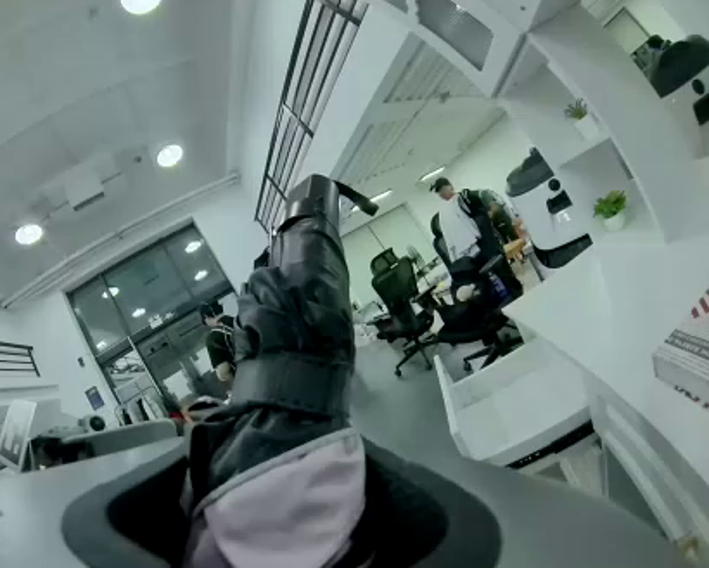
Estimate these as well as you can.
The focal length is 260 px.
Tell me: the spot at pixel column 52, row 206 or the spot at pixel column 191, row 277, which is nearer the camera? the spot at pixel column 52, row 206
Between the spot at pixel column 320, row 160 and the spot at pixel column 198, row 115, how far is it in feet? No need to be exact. 9ft
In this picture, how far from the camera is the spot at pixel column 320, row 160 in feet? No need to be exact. 11ft
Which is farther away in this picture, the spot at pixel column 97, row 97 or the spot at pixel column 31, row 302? the spot at pixel column 31, row 302
